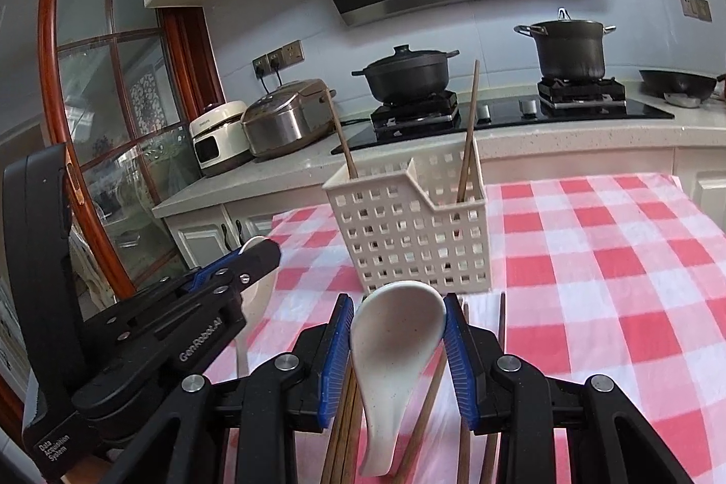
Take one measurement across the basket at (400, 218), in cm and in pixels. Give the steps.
True size ≈ 14.0 cm
Opposite edges: (342, 236), (485, 214)
Size in the image = √((485 − 342)² + (236 − 214)²) = 145 px
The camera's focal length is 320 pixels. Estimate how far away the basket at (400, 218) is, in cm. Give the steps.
Distance from the camera = focal length × true size / size in the image = 320 × 14.0 / 145 = 30.9 cm
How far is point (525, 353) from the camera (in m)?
0.24
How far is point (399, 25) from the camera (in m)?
0.97
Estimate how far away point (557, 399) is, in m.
0.06
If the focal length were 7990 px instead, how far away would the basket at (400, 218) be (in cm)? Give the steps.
Distance from the camera = focal length × true size / size in the image = 7990 × 14.0 / 145 = 771.4 cm
